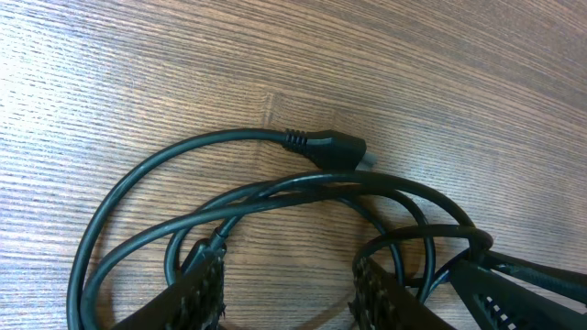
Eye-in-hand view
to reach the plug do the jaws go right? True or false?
true
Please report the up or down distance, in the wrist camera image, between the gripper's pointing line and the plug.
Roughly 11 mm up.
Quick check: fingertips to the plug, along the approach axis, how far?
Something like 73 mm.
